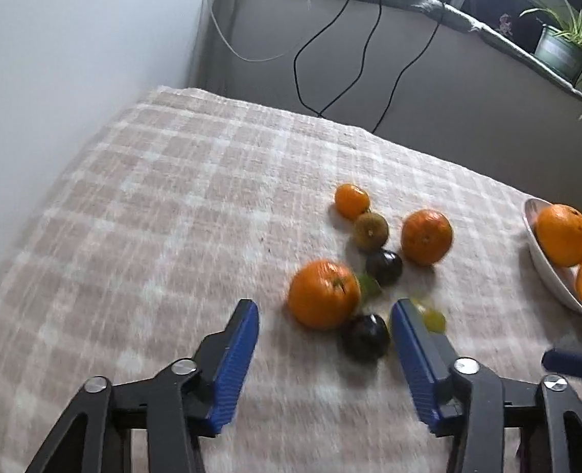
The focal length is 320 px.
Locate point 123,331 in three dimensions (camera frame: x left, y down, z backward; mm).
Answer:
(85, 48, -137)

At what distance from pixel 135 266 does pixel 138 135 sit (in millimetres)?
139

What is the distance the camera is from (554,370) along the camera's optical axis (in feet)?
0.415

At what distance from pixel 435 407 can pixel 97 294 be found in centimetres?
16.3

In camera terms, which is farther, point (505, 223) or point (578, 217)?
point (505, 223)

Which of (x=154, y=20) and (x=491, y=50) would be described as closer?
(x=154, y=20)

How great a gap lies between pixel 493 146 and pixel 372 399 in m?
0.699

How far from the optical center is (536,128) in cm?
54.9

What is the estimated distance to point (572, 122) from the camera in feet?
1.681

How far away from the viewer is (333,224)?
22.8 cm

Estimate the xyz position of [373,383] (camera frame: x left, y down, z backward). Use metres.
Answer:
(-0.042, 0.078, -0.148)

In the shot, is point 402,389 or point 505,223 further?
point 505,223

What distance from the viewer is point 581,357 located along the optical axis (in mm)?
115

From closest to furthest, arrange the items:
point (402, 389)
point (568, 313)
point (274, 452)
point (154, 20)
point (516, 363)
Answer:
point (274, 452) < point (402, 389) < point (516, 363) < point (568, 313) < point (154, 20)

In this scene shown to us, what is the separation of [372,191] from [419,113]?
1.396 feet

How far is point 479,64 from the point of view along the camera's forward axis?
0.477m

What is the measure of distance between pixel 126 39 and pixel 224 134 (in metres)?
0.153

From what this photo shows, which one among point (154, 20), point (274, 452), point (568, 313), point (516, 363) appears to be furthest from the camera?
point (154, 20)

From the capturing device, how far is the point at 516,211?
32.2 centimetres

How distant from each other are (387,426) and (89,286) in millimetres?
173

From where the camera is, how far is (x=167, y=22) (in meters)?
0.310

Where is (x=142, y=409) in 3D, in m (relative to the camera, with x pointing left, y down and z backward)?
(0.041, 0.046, -0.068)

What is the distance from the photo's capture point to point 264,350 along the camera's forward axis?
0.151m
